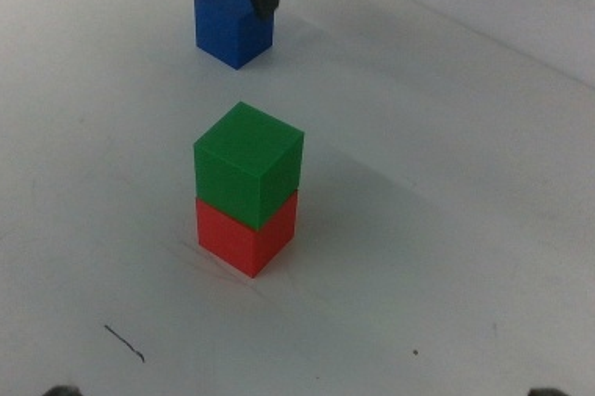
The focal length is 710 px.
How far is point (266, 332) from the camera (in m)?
0.475
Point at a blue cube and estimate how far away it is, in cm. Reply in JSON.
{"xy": [230, 22], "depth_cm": 62.2}
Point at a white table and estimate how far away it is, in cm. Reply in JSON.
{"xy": [520, 232], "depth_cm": 55.0}
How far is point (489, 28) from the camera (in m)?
0.706
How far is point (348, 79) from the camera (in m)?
0.655
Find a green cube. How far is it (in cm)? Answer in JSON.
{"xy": [248, 162], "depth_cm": 42.0}
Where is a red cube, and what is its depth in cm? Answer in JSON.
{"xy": [245, 237], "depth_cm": 47.0}
